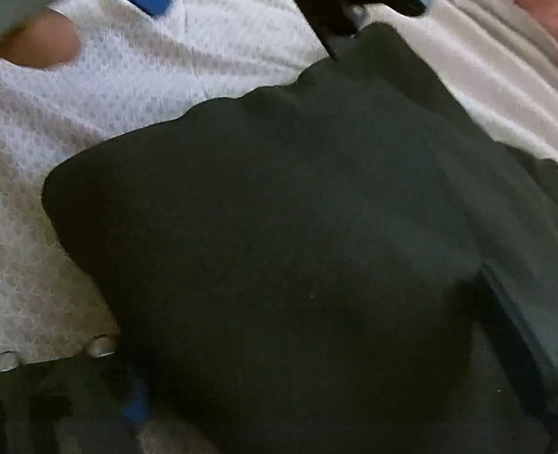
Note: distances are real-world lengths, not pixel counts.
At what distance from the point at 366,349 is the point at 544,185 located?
0.190 metres

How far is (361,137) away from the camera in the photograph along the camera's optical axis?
0.146 meters

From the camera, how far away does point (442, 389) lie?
9.2 cm

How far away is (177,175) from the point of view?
0.106m

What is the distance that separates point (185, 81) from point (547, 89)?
0.350 metres

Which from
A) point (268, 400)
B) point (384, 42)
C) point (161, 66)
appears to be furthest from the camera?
point (384, 42)

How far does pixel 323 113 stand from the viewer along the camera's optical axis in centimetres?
14.8

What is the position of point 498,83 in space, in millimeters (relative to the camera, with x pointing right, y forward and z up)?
(180, 261, 116)

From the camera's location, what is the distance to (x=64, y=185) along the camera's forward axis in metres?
0.098

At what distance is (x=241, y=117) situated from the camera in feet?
0.444

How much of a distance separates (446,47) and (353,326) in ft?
0.853

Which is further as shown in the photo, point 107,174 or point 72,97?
point 72,97

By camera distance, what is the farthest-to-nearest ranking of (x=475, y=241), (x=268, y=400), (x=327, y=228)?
(x=475, y=241), (x=327, y=228), (x=268, y=400)

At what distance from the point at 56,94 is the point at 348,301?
13.6 centimetres

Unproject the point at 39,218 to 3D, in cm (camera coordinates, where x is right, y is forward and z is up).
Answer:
(-7.6, 10.3, -0.1)

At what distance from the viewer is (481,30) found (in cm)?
32.0

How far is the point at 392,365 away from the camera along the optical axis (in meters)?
0.094

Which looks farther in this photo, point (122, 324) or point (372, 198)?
point (372, 198)

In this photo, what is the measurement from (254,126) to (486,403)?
119 mm

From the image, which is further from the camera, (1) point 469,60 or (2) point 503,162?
(1) point 469,60

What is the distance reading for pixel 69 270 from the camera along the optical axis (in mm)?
100

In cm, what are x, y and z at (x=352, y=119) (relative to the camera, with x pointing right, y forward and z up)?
(3.0, 15.2, 4.4)

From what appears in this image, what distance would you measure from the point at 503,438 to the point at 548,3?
0.471 m
